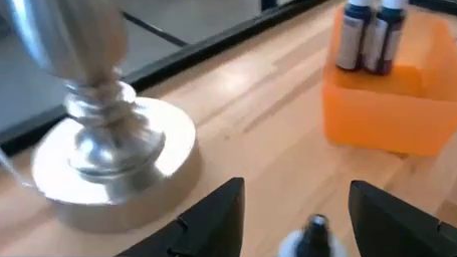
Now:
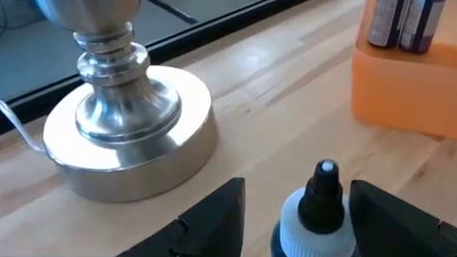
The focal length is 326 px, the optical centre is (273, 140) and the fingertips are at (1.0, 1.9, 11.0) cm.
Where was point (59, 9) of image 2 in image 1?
[52, 60]
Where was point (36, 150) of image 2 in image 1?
[25, 185]
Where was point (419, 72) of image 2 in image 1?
[379, 100]
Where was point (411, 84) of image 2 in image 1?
[374, 111]
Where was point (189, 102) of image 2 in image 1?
[172, 133]
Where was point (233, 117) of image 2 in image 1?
[214, 145]
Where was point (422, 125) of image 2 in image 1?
[387, 145]
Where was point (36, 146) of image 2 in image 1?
[24, 181]
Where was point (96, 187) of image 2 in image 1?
[89, 220]
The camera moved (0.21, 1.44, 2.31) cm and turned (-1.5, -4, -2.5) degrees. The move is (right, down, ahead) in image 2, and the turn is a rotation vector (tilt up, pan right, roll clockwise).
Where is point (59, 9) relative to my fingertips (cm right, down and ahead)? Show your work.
Same point in image 1: (52, 60)
Lens distortion: small
Corrected for the turn = (52, 60) rotated by (1.5, 4, 2.5) degrees = (86, 46)
Disparity in y = 46 - 9 = 37 px
Pixels from centre = 46 - 140 = -94 px
Depth = (focal length * move down - pixels from centre * move ahead) / disparity = (326 * 1.44 - (-94) * 2.31) / 37 = (469.44 - (-217.14)) / 37 = 686.58 / 37 = 18.6 cm
Right of the camera ≈ -12.4 cm
Down from the camera ≈ -7.5 cm
From the fingertips = (right, down, depth) - fingertips = (-12.4, -7.5, 18.6) - (1.0, 1.9, 11.0) = (-13.4, -9.4, 7.6) cm
Would the fingertips close on that exact spot? no
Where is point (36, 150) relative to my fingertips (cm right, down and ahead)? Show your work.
Same point in image 1: (25, 185)
Lens distortion: small
Corrected for the turn = (25, 185) rotated by (1.5, 4, 2.5) degrees = (58, 165)
Disparity in x = 58 - 36 = 22 px
Pixels from centre = 58 - 273 = -215 px
Depth = (focal length * move right - pixels from centre * move ahead) / disparity = (326 * 0.21 - (-215) * 2.31) / 22 = (68.46 - (-496.65)) / 22 = 565.11 / 22 = 25.7 cm
Right of the camera ≈ -18.9 cm
Down from the camera ≈ 0.8 cm
From the fingertips = (right, down, depth) - fingertips = (-18.9, 0.8, 25.7) - (1.0, 1.9, 11.0) = (-19.9, -1.1, 14.7) cm
Would the fingertips close on that exact spot? no
